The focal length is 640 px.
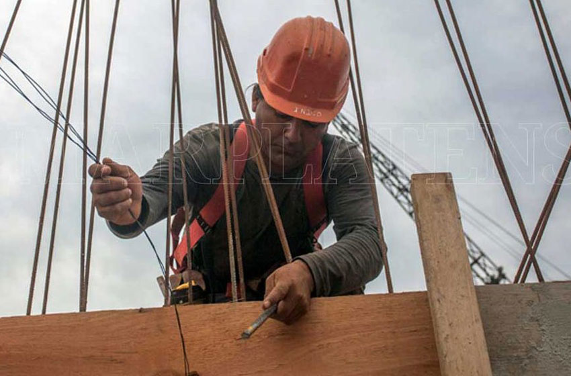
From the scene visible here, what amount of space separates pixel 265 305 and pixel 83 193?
1.48 meters

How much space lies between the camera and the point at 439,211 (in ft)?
5.59

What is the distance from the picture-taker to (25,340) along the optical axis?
189 cm

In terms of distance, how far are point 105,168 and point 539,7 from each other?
237 cm

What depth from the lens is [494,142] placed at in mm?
3012

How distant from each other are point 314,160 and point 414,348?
153 cm

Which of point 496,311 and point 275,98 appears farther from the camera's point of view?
point 275,98

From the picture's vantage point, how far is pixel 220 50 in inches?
115

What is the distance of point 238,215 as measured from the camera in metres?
3.21

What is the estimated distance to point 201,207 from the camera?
3195 mm

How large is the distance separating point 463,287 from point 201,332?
2.39ft

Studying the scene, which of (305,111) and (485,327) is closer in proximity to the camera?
(485,327)

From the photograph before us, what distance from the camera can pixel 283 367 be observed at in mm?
1733

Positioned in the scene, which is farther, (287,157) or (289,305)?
(287,157)

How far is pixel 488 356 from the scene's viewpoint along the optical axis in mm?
1584

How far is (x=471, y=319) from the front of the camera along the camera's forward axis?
159 centimetres

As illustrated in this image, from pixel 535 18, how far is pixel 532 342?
6.75 feet

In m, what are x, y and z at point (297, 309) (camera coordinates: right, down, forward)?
(0.03, 0.34, 1.77)

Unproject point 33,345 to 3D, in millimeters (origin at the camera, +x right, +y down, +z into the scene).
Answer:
(-742, 463, 1877)

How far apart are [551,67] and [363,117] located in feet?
3.41

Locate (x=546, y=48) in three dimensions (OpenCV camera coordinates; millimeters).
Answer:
(1317, -704, 3223)
